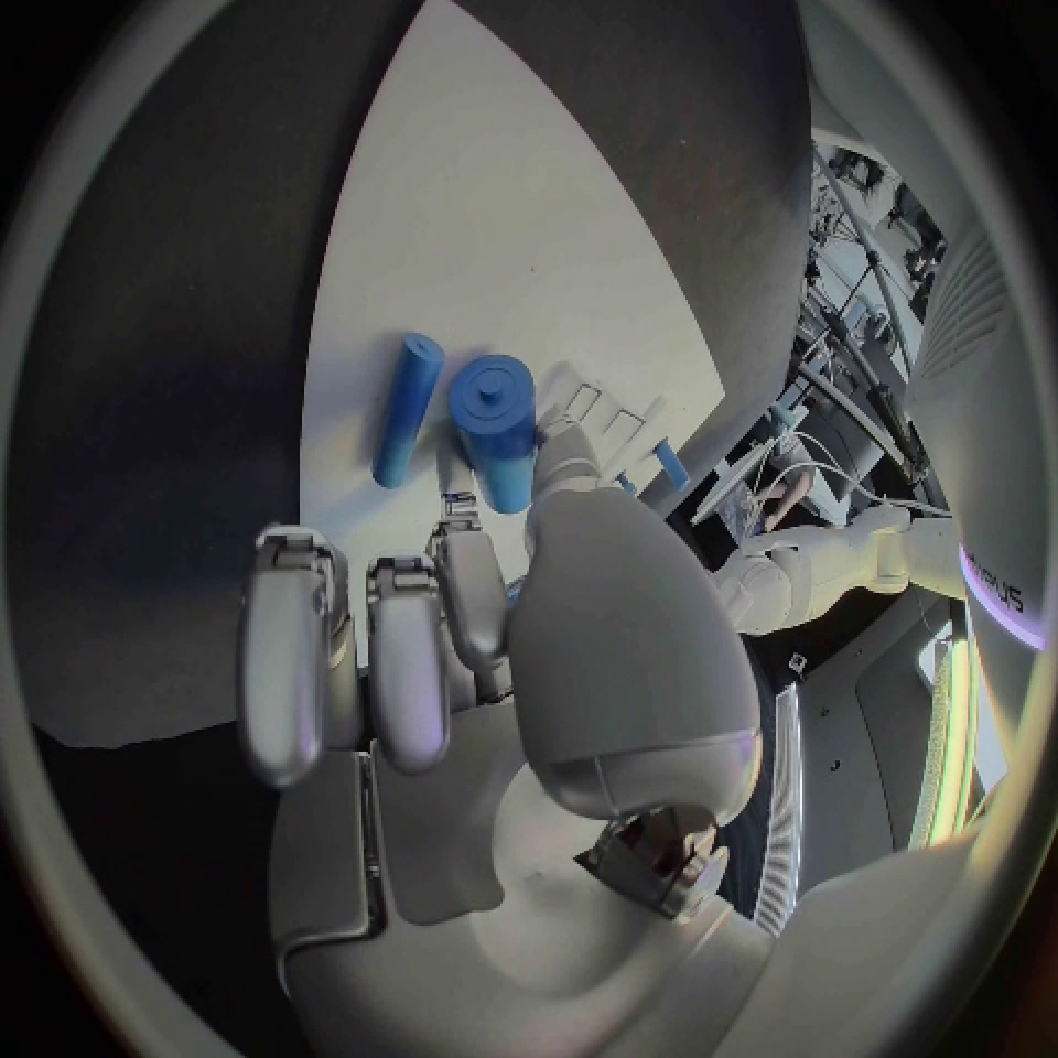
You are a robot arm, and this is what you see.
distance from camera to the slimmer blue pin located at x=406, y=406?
9.0 cm

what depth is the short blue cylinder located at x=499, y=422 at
10.4 cm

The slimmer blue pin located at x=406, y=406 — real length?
4.9 cm

